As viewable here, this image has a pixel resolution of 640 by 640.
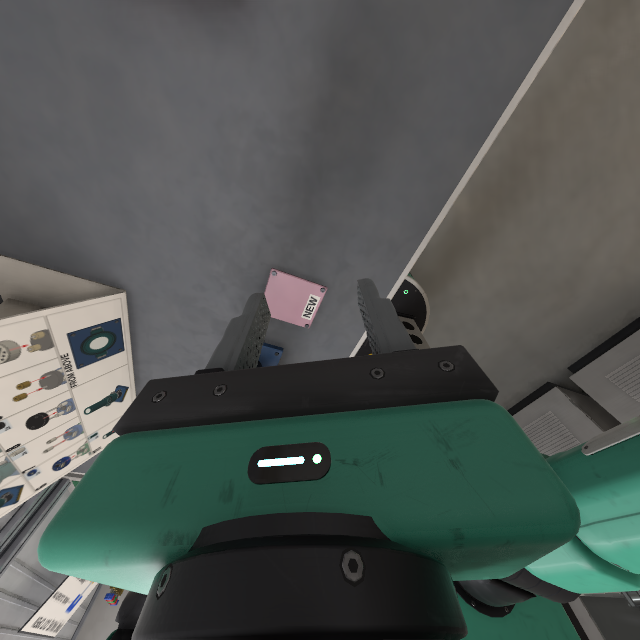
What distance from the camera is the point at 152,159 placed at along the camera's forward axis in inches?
11.16

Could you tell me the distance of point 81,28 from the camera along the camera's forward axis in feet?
0.73

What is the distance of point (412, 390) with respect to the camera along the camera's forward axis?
6.5 cm

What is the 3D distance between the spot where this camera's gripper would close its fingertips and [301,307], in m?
0.24

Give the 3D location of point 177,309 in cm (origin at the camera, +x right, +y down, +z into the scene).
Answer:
(-25.0, -1.8, 40.7)

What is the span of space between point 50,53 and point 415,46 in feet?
1.20

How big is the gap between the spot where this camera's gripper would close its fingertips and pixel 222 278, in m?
0.27

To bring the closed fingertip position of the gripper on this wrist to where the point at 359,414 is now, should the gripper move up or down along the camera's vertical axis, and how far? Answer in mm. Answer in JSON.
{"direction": "down", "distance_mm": 40}

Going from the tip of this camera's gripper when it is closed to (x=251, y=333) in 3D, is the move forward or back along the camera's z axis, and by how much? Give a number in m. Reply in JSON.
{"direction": "back", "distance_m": 0.037}

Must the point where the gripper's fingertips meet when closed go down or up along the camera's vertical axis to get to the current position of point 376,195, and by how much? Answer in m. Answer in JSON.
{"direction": "up", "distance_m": 0.150}

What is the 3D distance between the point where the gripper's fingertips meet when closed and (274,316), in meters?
0.26

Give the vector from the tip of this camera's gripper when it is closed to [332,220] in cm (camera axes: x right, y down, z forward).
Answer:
(2.3, -12.5, 16.2)

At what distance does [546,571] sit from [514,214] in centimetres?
137.5

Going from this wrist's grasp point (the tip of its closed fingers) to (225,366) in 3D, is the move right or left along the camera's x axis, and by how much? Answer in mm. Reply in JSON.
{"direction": "left", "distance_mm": 36}

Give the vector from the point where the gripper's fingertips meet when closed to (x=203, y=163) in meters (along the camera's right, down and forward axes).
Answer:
(-0.138, -0.178, 0.123)

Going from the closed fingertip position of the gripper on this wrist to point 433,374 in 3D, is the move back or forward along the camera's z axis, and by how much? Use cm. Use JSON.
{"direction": "back", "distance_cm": 9.6}

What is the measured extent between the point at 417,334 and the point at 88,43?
1.08 m

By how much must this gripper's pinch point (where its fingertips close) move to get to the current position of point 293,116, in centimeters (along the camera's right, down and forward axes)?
(-2.4, -21.5, 9.8)

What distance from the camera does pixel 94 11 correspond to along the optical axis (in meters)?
0.22

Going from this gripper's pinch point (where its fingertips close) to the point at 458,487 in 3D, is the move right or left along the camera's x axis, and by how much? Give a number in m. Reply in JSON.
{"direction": "right", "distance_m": 0.032}
